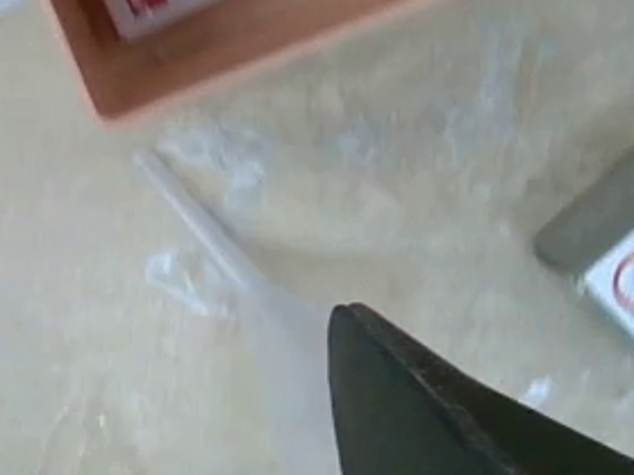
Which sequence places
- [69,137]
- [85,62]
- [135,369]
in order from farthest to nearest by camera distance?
[135,369] > [69,137] > [85,62]

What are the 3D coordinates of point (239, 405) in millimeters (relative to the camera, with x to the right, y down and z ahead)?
(-25, 53, 312)

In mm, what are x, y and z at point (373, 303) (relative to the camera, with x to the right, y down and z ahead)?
(16, 20, 311)

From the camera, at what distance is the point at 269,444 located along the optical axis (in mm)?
317

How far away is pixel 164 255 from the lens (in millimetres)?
295

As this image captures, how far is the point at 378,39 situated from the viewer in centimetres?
29.0

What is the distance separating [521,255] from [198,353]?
0.336 ft

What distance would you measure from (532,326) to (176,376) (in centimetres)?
11.1

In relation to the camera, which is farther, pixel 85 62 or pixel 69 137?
pixel 69 137

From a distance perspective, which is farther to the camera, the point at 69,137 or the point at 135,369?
the point at 135,369

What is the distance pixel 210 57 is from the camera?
0.229 m

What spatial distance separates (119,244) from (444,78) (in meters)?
0.107

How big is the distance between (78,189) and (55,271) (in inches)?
1.04

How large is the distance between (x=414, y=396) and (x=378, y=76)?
19.6 cm

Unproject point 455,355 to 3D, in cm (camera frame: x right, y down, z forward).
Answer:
(4.1, 3.7, 32.0)

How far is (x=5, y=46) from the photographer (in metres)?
0.271

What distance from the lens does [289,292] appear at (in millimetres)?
305

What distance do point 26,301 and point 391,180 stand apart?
0.116m

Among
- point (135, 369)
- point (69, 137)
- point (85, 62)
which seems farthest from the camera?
point (135, 369)

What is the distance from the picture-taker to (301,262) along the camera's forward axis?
303 millimetres

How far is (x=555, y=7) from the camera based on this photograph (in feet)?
0.973

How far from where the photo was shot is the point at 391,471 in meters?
0.115

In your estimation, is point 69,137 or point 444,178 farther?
point 444,178
